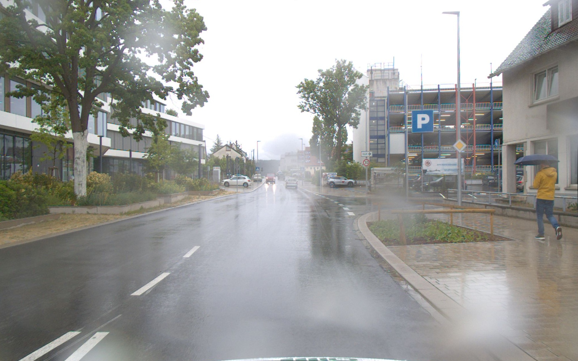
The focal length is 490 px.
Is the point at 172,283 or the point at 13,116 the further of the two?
the point at 13,116

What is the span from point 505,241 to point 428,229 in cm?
224

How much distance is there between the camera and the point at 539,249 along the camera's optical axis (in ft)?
31.4

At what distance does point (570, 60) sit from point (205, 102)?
644 inches

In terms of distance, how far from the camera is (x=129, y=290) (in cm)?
654

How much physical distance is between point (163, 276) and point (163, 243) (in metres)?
3.62

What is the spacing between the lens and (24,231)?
13013 millimetres

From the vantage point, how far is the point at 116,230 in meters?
18.9

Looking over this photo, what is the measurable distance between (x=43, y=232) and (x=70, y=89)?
34.9 ft

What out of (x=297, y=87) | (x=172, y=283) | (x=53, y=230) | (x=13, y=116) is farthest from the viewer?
(x=297, y=87)

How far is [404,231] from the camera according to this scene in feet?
40.4

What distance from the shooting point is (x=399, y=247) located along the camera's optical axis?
10.6m

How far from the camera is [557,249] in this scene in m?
9.71

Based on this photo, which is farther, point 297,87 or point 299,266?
point 297,87

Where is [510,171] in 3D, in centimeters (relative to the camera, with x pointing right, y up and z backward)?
(1096, 27, -2463)

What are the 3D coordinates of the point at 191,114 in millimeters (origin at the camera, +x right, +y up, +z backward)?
(-5357, 3136, -25353)

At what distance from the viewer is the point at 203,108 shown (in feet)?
80.4

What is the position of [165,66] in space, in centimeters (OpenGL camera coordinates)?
(-617, 509, -2338)

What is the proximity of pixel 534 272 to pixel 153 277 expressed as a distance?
592cm

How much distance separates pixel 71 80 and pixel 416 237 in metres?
17.5

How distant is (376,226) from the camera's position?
1442 centimetres

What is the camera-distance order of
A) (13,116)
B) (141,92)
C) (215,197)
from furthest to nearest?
(13,116) → (215,197) → (141,92)

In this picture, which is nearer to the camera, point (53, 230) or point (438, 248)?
point (438, 248)
